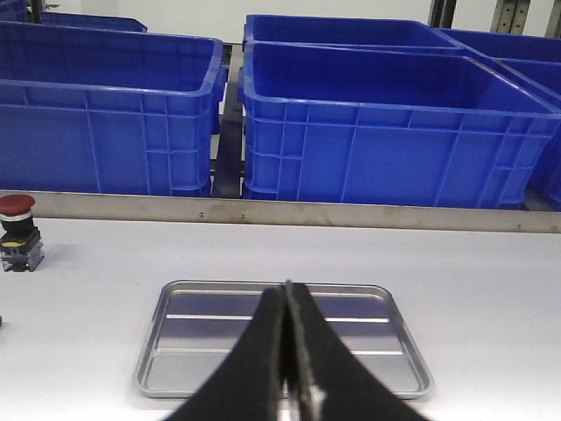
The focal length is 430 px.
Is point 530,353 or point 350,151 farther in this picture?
point 350,151

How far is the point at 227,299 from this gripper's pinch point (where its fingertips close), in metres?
0.338

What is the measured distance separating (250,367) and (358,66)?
0.811 m

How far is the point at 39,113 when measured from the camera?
0.524 meters

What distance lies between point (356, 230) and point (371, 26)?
692 millimetres

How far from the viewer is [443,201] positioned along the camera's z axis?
62.5cm

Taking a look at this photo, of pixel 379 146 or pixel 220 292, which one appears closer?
pixel 220 292

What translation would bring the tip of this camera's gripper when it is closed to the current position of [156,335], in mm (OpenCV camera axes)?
(-111, 88, 269)

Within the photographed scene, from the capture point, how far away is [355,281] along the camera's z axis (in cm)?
49.5

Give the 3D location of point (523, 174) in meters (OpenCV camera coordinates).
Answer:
(0.341, -0.036, 0.604)

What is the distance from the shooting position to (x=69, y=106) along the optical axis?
20.52 inches

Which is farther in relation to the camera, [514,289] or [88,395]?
[514,289]

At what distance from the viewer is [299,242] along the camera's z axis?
0.567m

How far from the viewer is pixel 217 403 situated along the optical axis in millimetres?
66

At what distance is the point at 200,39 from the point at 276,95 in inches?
6.73

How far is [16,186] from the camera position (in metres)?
0.576

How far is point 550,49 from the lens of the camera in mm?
1087

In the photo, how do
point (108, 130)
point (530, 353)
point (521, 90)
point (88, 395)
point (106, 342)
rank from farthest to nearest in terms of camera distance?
point (521, 90), point (108, 130), point (530, 353), point (106, 342), point (88, 395)

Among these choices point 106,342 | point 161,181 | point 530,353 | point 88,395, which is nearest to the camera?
point 88,395

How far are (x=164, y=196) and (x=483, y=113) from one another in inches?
16.84

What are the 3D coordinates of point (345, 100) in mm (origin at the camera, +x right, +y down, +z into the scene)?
(134, -197, 852)

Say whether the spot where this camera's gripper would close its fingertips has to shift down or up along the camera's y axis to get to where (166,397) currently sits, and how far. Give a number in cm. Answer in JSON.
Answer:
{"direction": "down", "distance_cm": 11.6}

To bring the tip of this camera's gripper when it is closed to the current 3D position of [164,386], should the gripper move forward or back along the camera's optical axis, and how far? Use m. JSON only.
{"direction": "forward", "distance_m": 0.219}

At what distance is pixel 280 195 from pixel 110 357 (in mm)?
315

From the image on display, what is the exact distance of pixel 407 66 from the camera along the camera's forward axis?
0.820 m

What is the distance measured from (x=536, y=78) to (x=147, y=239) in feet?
2.578

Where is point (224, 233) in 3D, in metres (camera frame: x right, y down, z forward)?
(-0.071, 0.044, 0.574)
